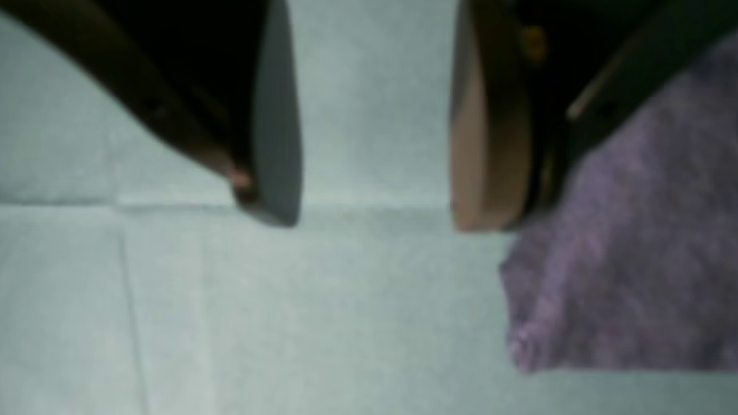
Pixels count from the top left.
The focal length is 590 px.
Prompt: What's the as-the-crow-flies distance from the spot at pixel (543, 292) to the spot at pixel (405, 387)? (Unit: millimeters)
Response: 85 mm.

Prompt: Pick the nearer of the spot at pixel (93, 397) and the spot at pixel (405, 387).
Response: The spot at pixel (405, 387).

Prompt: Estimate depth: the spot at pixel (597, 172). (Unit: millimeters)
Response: 162 mm.

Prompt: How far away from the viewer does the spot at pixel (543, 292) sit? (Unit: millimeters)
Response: 185 mm.

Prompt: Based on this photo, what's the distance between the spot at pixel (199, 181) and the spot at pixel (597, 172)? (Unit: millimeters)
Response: 190 mm.

